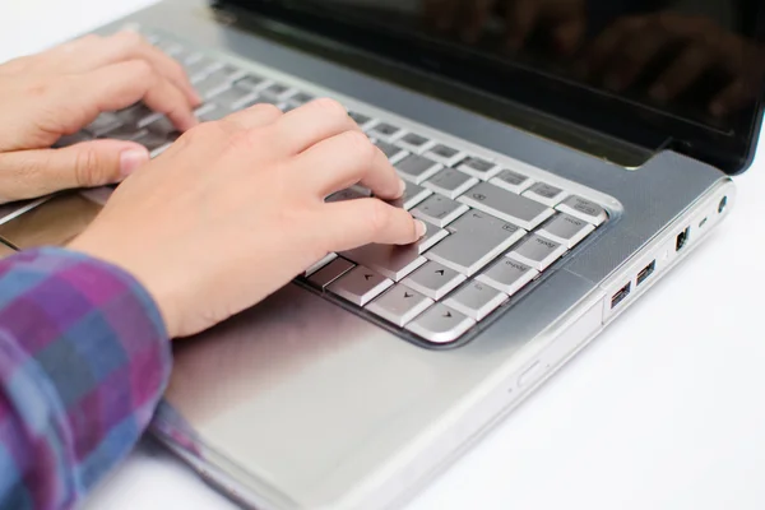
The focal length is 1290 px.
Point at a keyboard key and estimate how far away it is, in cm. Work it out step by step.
Location: (473, 249)
Edge pixels: (430, 259), (524, 233)
Size in pixels = √((524 − 430)² + (259 − 233)²) = 98 px
Actual size ≈ 3.4 cm
Depth = focal length × actual size ÷ size in pixels = 1290 × 3.4 ÷ 98 = 44.8 cm
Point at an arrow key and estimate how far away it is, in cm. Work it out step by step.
Location: (440, 324)
Edge pixels: (406, 327), (474, 323)
Size in pixels = √((474 − 406)² + (327 − 323)²) = 68 px
Actual size ≈ 2.3 cm
Depth = focal length × actual size ÷ size in pixels = 1290 × 2.3 ÷ 68 = 43.6 cm
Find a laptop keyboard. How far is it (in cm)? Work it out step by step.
Location: (440, 191)
Edge pixels: (103, 115), (547, 272)
Size in pixels = √((547 − 103)² + (272 − 115)²) = 471 px
Actual size ≈ 16.7 cm
Depth = focal length × actual size ÷ size in pixels = 1290 × 16.7 ÷ 471 = 45.7 cm
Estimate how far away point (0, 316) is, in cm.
37.7
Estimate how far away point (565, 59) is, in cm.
50.4
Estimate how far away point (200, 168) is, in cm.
44.9
